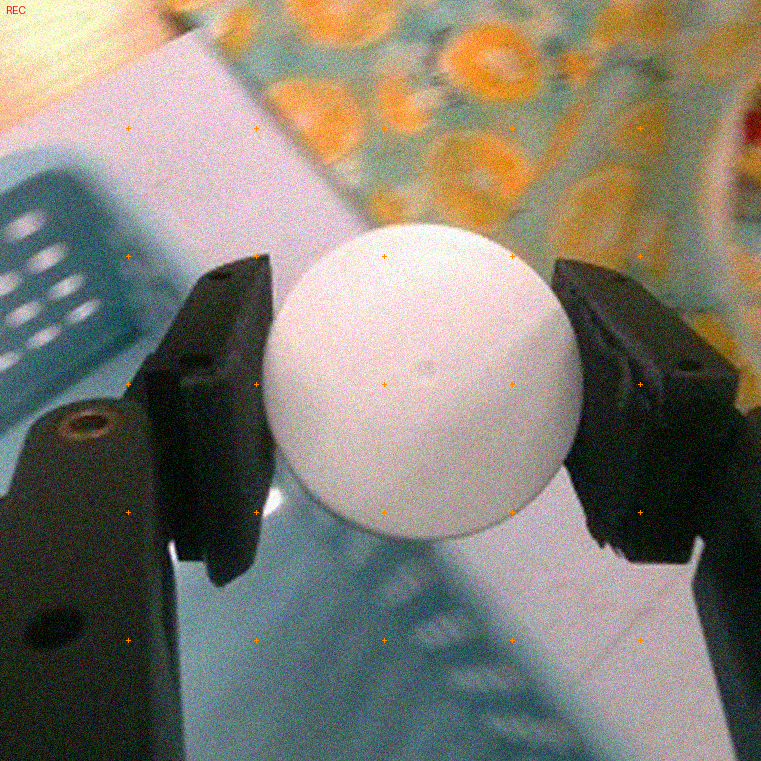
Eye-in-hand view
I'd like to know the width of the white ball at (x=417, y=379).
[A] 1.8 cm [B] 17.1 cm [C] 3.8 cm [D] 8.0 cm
C
